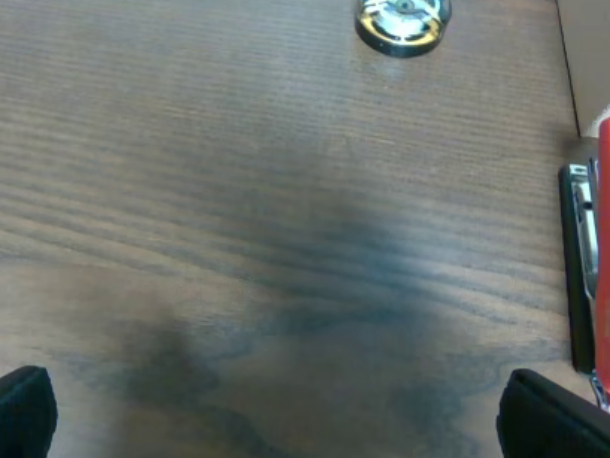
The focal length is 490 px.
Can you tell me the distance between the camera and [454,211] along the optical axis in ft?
0.681

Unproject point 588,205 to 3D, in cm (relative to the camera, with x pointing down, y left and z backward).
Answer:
(-1.0, -11.5, -20.4)

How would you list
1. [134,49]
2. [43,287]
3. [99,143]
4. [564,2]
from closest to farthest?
[43,287]
[99,143]
[134,49]
[564,2]

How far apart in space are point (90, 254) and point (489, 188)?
0.169 m

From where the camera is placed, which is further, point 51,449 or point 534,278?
point 534,278

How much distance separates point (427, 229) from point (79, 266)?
14.0 centimetres

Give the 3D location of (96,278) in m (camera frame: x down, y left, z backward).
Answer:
(0.019, 0.081, -0.182)

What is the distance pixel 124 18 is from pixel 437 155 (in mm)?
173

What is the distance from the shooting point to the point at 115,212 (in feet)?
0.640

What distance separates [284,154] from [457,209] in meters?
0.077

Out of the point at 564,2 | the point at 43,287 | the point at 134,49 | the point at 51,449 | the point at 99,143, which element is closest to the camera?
the point at 51,449

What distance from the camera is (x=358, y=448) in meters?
0.164

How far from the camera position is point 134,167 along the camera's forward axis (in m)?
0.205

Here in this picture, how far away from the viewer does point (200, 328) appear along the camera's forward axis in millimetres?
177

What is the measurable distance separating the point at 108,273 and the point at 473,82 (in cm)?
19.1

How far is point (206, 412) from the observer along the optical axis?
0.165 m

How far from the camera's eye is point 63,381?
0.165 meters

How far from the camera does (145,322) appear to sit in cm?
17.7

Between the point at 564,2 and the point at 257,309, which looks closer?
the point at 257,309

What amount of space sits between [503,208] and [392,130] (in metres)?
0.058

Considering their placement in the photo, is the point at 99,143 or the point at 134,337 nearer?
the point at 134,337

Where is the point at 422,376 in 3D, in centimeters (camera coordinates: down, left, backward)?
(5.3, -4.2, -17.6)

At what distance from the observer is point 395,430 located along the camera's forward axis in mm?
167
